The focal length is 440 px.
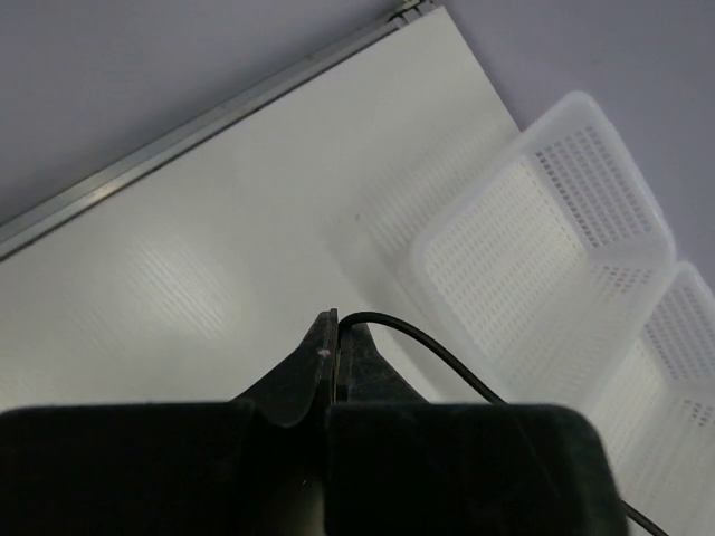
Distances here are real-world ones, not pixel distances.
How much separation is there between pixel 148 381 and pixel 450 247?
35.3 centimetres

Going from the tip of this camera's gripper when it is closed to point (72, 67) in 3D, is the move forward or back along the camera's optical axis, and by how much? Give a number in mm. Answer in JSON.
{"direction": "forward", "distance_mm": 114}

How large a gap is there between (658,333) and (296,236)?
0.555m

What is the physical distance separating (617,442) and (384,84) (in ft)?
1.911

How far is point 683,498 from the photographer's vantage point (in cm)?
55.6

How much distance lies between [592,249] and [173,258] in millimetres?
551

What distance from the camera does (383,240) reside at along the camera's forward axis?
49.4 centimetres

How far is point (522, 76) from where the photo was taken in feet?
1.872

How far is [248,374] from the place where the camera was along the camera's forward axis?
16.34 inches

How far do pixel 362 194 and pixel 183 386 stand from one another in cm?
26.8

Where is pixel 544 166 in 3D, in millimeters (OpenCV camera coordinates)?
(252, -147, 596)

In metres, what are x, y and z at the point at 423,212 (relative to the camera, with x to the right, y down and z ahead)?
(0.075, -0.073, 0.521)

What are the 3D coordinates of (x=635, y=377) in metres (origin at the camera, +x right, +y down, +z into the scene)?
(0.410, 0.155, 0.647)

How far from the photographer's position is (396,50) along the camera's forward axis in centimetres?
53.1

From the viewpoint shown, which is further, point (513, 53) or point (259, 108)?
point (513, 53)

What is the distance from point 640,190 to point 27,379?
67.3 centimetres

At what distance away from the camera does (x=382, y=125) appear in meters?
0.510

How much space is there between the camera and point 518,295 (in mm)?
565

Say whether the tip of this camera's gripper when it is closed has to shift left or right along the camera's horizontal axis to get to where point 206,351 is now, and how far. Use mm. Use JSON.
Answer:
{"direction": "left", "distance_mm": 136}

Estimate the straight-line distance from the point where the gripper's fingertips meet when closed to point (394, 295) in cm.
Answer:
34.7

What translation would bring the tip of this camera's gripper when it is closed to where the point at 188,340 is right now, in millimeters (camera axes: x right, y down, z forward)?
(-151, 43, 246)

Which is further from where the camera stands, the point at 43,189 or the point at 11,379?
the point at 43,189

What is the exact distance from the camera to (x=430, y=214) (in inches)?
20.66

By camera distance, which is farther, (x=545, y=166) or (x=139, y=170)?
(x=545, y=166)

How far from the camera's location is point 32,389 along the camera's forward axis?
34.3 centimetres

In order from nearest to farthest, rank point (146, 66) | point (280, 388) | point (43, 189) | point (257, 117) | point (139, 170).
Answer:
1. point (280, 388)
2. point (146, 66)
3. point (43, 189)
4. point (139, 170)
5. point (257, 117)

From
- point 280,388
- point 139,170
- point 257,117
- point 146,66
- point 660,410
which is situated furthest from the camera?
point 660,410
